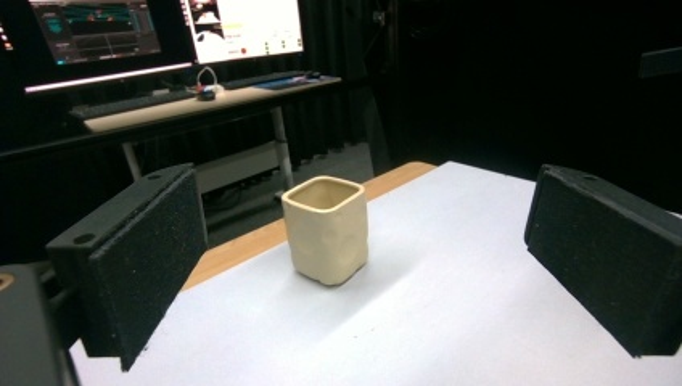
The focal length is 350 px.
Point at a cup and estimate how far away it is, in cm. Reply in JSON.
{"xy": [325, 230], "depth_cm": 38.2}
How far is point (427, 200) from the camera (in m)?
0.614
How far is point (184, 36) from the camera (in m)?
1.507
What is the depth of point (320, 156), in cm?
275.6
